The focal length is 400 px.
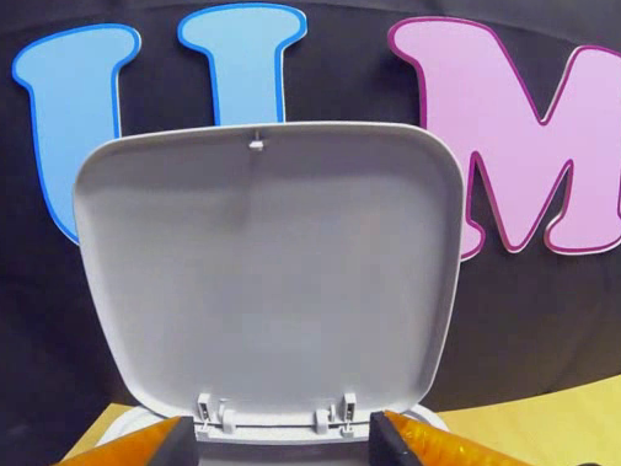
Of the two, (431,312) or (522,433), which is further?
(522,433)

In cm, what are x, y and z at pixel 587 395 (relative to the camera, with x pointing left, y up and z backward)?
(-53.8, -34.5, -55.2)

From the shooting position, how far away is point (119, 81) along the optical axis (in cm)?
34.6

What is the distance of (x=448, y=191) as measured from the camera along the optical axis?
0.181 metres

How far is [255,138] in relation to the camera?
164 mm

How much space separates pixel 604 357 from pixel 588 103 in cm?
50.2

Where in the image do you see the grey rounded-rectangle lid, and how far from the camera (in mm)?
(269,268), 191 mm

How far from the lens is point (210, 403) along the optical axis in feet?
0.720

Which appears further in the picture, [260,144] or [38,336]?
[38,336]

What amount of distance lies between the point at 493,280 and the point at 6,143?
0.631 meters

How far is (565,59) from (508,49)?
0.086 m

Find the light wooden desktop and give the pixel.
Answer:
(601, 434)

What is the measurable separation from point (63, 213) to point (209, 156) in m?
0.323

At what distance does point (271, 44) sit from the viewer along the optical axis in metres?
0.344

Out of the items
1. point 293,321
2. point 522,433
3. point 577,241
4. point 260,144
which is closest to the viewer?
point 260,144

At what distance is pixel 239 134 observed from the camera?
0.164 m

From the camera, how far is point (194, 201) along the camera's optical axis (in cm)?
17.5

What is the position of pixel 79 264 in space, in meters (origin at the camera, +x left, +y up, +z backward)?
(0.280, -0.044, -0.418)

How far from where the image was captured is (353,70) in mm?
363
